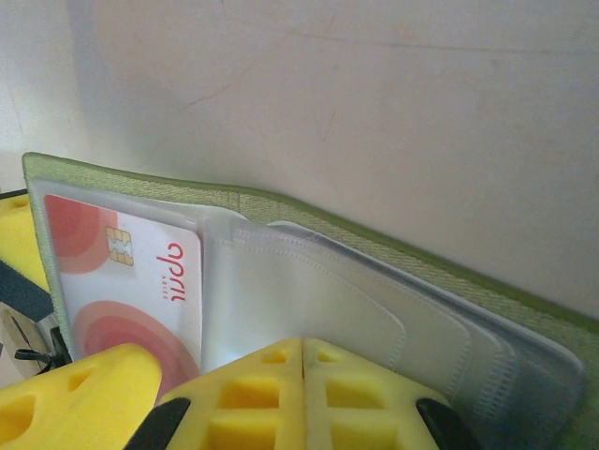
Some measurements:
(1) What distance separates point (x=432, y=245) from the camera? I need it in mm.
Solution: 71 mm
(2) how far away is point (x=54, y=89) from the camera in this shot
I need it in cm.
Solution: 21.0 cm
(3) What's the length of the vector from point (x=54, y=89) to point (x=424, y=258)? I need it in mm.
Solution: 231 mm
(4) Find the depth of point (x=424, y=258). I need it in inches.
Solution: 2.8 in
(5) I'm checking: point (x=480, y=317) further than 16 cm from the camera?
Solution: nope
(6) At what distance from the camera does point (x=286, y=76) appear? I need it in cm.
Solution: 8.4 cm
